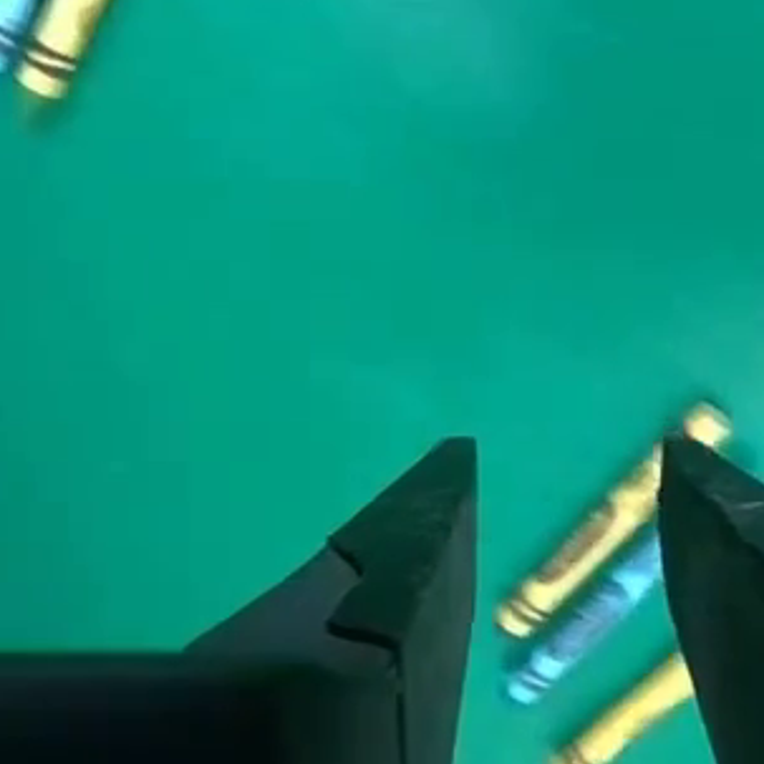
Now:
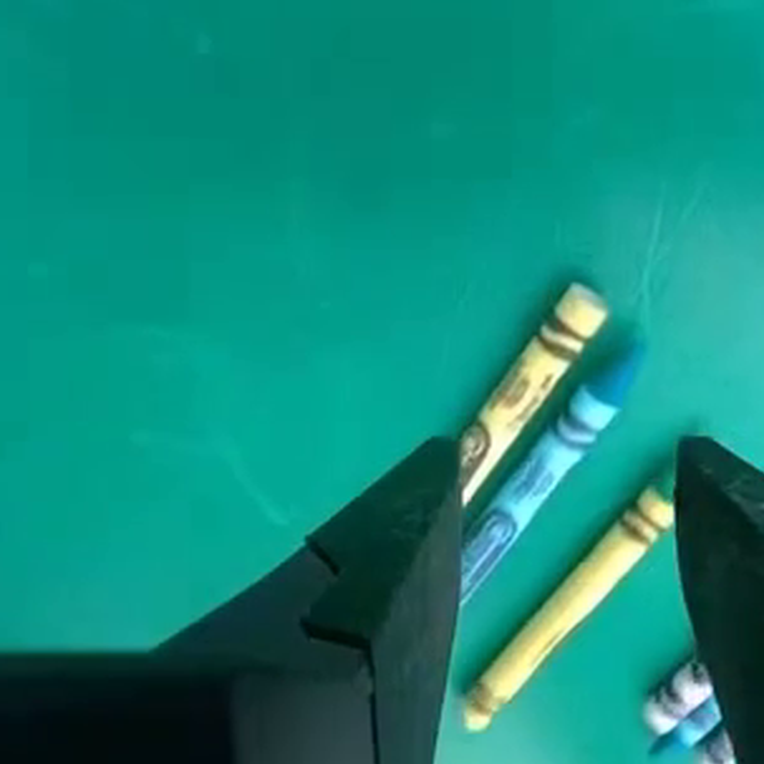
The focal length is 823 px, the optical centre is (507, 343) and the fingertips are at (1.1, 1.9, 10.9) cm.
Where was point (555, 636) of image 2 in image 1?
[651, 712]
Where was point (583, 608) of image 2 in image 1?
[677, 689]
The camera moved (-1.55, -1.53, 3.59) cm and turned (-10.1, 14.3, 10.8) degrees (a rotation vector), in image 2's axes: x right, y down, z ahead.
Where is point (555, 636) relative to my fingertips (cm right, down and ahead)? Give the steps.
In image 1: (651, 712)
Lens distortion: small
Without the rotation = (651, 712) rotated by (10.1, -14.3, -10.8) degrees = (491, 532)
Parallax in y = 532 - 636 = -104 px
Pixels from centre = 532 - 343 = 189 px
Depth = (focal length * move down - pixels from centre * move ahead) / parallax = (823 * (-1.53) - 189 * 3.59) / (-104) = (-1259.19 - 678.51) / (-104) = -1937.7 / (-104) = 18.6 cm
Right of the camera = (x - centre x) * depth / focal length = (555 - 507) * 18.6 / 823 = 1.1 cm
Down from the camera = (y - centre y) * depth / focal length = (636 - 343) * 18.6 / 823 = 6.6 cm
Offset = (right, down, depth) - fingertips = (1.1, 6.6, 18.6) - (1.1, 1.9, 10.9) = (0.0, 4.7, 7.7) cm
Between the fingers? no
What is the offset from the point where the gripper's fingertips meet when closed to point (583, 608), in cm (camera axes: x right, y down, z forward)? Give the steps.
In image 1: (677, 689)
Lens distortion: small
Without the rotation = (677, 689) rotated by (10.1, -14.3, -10.8) degrees = (510, 506)
Parallax in y = 506 - 608 = -102 px
Pixels from centre = 506 - 343 = 163 px
Depth = (focal length * move down - pixels from centre * move ahead) / parallax = (823 * (-1.53) - 163 * 3.59) / (-102) = (-1259.19 - 585.17) / (-102) = -1844.36 / (-102) = 18.1 cm
Right of the camera = (x - centre x) * depth / focal length = (583 - 507) * 18.1 / 823 = 1.7 cm
Down from the camera = (y - centre y) * depth / focal length = (608 - 343) * 18.1 / 823 = 5.8 cm
Offset = (right, down, depth) - fingertips = (1.7, 5.8, 18.1) - (1.1, 1.9, 10.9) = (0.6, 3.9, 7.2) cm
Between the fingers? no
